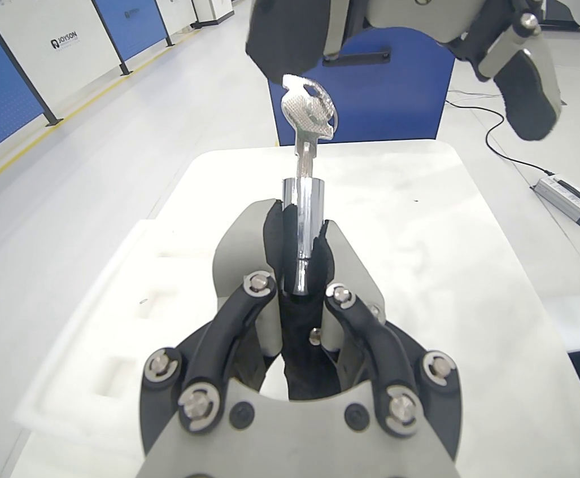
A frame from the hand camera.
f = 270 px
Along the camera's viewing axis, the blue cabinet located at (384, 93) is 0.57 metres out.
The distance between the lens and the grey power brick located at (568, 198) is 1.08 metres.
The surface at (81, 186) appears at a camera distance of 1.83 metres.
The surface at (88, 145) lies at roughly 2.26 metres from the camera.
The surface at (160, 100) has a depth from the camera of 2.74 metres.
